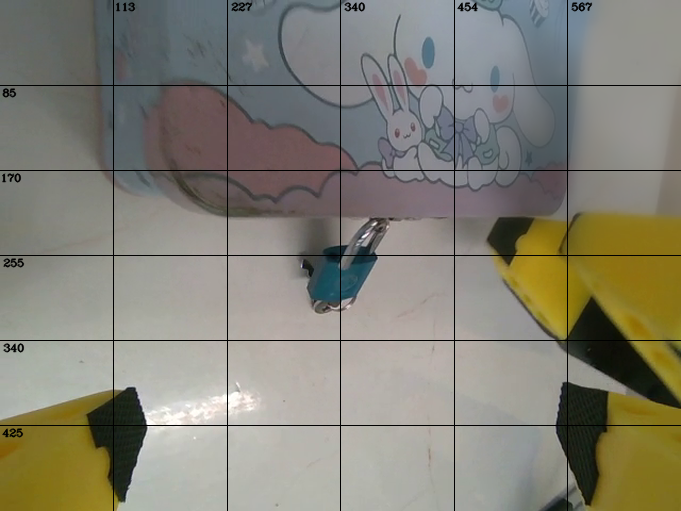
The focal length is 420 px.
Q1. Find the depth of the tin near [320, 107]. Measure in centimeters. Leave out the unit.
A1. 9.8

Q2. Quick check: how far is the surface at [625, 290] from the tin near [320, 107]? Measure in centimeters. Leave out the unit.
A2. 9.4

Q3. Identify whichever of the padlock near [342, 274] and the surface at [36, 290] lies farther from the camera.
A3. padlock near [342, 274]

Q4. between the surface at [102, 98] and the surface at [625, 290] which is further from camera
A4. surface at [102, 98]

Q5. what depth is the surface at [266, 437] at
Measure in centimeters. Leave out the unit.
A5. 19.3

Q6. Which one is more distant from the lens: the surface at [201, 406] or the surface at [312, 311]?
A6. surface at [312, 311]

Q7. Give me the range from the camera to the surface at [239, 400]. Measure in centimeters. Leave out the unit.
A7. 18.1

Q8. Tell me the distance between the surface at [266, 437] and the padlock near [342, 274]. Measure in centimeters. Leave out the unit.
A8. 8.5

